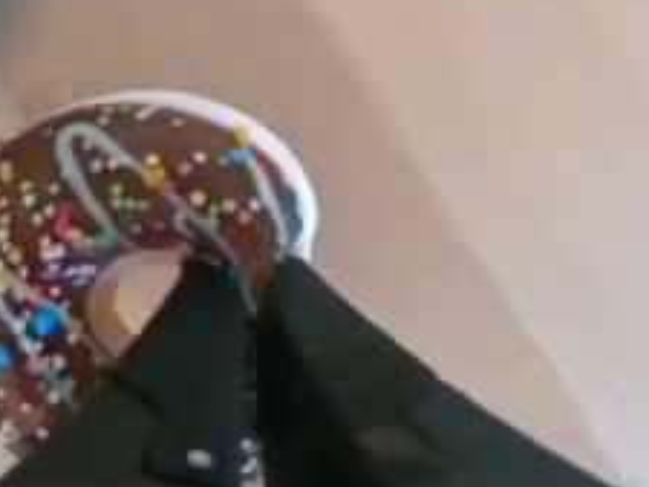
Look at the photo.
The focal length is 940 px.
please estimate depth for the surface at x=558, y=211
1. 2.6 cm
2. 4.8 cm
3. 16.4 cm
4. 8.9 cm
3

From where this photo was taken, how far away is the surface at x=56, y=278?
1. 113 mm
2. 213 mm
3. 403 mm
1

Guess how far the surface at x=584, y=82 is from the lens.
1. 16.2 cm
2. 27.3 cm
1

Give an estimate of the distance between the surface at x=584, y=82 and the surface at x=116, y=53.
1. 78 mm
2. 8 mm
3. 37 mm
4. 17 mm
1

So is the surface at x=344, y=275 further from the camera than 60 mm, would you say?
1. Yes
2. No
1

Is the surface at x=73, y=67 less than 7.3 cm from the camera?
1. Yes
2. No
2

